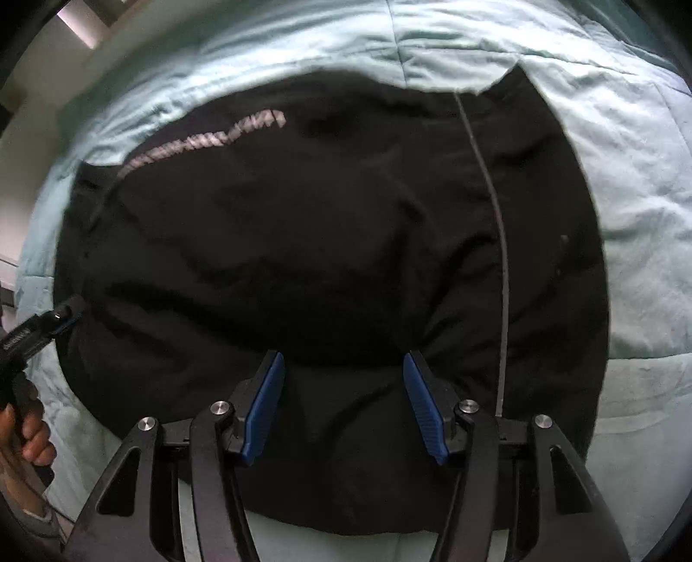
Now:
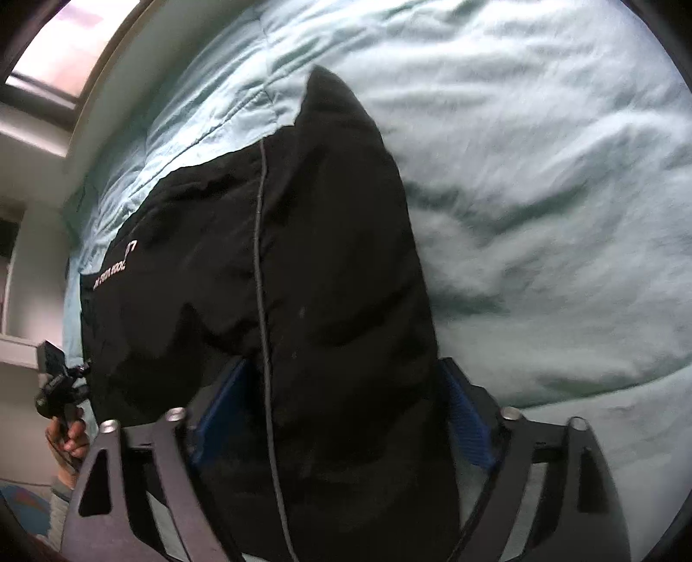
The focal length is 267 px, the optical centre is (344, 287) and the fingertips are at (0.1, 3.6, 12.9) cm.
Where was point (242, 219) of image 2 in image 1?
[456, 149]
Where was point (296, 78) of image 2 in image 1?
[438, 56]
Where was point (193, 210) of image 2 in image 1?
[372, 117]
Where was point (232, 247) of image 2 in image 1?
[450, 168]
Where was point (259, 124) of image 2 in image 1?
[386, 75]
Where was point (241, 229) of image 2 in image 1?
[459, 157]
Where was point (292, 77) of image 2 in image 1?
[433, 54]
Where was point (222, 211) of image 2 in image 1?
[417, 132]
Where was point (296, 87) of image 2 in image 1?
[438, 63]
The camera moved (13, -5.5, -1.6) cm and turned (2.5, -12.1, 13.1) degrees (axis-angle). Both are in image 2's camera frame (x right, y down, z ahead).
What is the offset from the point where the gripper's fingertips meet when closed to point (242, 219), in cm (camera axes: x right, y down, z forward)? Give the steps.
Same point in image 1: (456, 149)
Lens distortion: too large to triangulate
Estimated depth: about 14.2 cm
Right of the camera: about -5.8 cm
Down from the camera: about -3.9 cm
Offset = (right, down, depth) - fingertips = (-5.8, -3.9, 14.2) - (0.1, 3.6, 12.9) = (-5.9, -7.5, 1.3) cm
If I closed now, would that point be between the fingertips? no
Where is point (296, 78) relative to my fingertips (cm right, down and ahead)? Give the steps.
Same point in image 1: (438, 56)
Lens distortion: too large to triangulate
Estimated depth: about 20.5 cm
Right of the camera: about -4.9 cm
Down from the camera: about -21.1 cm
Offset = (right, down, depth) - fingertips = (-4.9, -21.1, 20.5) - (0.1, 3.6, 12.9) = (-5.0, -24.7, 7.6) cm
If I closed now, would that point be between the fingertips? no
